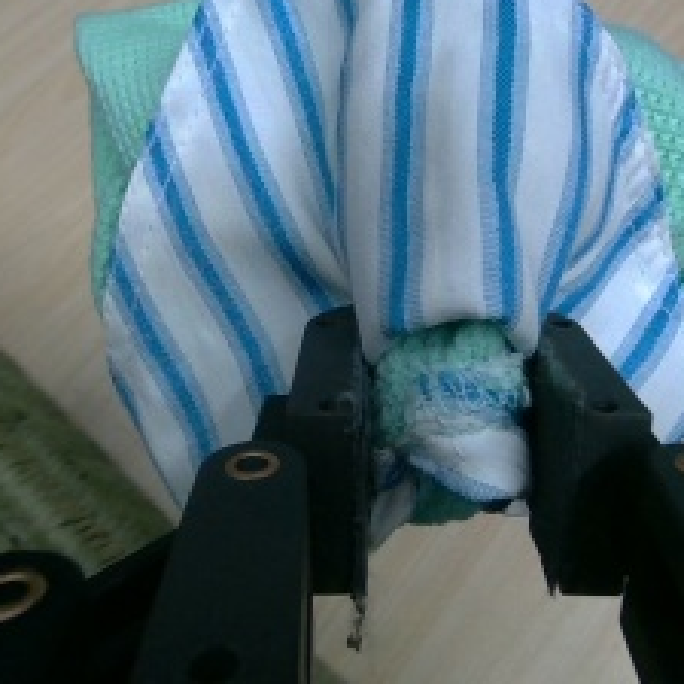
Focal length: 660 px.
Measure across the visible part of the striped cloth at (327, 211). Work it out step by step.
True span ≈ 8.6 cm
Endpoints: (116, 238), (659, 171)
Span in the image = √((659 - 116)² + (238 - 171)²) = 547 px
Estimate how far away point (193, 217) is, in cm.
10.2
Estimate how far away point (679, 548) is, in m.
0.061
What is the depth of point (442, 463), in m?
0.086
